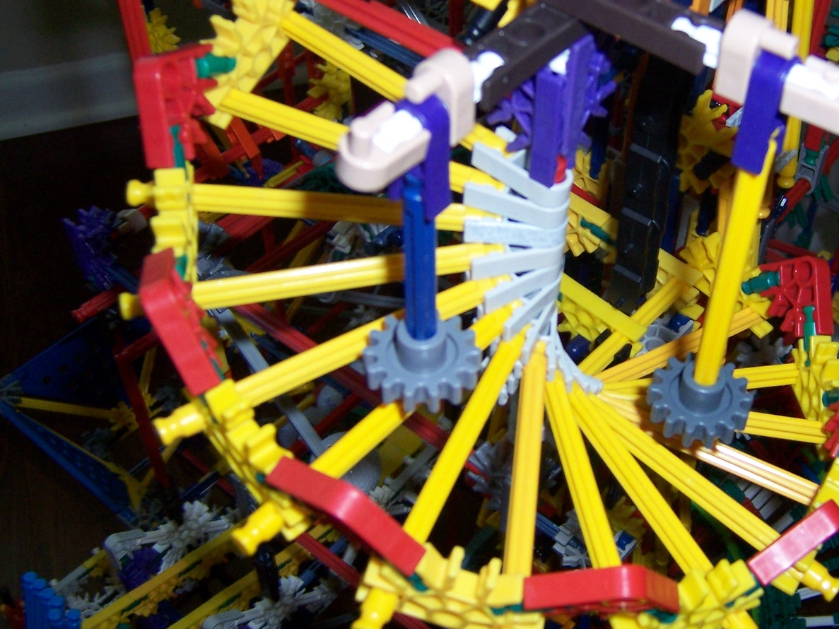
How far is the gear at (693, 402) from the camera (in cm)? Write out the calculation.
Edge pixels: (646, 400), (753, 400)
Physical size ≈ 2.6 cm
Size in pixels = 753 - 646 = 107 px
Focal length ≈ 1040 px
Depth = focal length * physical size / size in pixels = 1040 * 2.6 / 107 = 25.3 cm
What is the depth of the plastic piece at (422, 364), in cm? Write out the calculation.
Edge pixels: (362, 359), (481, 359)
Physical size ≈ 2.6 cm
Size in pixels = 481 - 362 = 119 px
Depth = focal length * physical size / size in pixels = 1040 * 2.6 / 119 = 22.7 cm
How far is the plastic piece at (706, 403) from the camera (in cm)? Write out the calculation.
Edge pixels: (647, 400), (753, 400)
Physical size ≈ 2.6 cm
Size in pixels = 753 - 647 = 106 px
Depth = focal length * physical size / size in pixels = 1040 * 2.6 / 106 = 25.5 cm
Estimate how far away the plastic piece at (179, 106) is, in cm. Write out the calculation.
Edge pixels: (179, 49), (179, 166)
Physical size ≈ 2.6 cm
Size in pixels = 166 - 49 = 117 px
Depth = focal length * physical size / size in pixels = 1040 * 2.6 / 117 = 23.1 cm
